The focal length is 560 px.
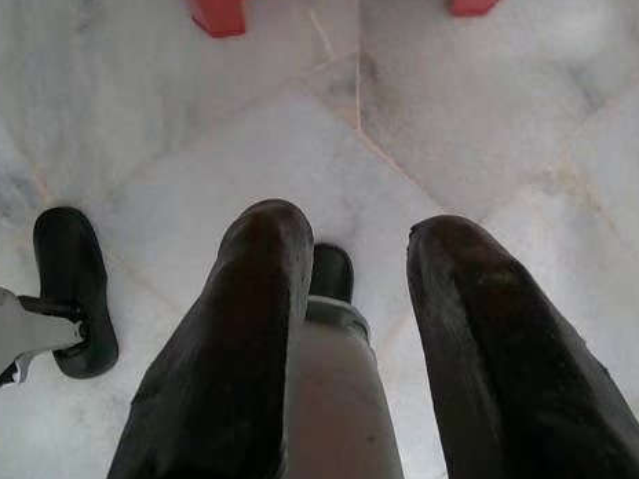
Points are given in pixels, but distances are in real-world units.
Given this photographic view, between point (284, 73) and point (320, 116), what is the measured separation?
0.06m

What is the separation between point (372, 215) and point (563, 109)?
250 mm

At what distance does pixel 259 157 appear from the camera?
2.071 ft

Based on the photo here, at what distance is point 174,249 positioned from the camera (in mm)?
649

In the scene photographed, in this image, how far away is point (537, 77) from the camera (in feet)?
2.01

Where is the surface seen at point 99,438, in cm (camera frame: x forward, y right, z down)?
(67.9, -26.1, 23.5)

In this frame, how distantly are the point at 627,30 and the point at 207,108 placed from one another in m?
0.49

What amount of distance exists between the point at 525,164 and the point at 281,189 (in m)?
0.28

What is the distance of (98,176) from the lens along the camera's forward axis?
643 mm

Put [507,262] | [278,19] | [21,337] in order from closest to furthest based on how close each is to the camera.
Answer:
[507,262] < [21,337] < [278,19]

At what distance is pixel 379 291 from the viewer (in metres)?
0.65

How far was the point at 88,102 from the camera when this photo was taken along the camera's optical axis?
63.3 centimetres

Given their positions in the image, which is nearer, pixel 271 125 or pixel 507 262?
pixel 507 262

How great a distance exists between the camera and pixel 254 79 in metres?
0.62

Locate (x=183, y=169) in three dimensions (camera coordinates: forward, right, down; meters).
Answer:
(0.637, -0.157, -0.081)

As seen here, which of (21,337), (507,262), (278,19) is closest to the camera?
(507,262)

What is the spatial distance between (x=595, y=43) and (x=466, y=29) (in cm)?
14.9

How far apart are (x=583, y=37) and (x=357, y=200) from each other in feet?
1.04

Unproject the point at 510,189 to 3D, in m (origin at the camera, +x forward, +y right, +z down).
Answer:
(0.627, 0.218, -0.058)

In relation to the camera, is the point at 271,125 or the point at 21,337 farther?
the point at 271,125

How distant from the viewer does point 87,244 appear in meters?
0.63

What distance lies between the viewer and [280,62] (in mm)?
618

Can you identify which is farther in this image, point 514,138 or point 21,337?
point 514,138
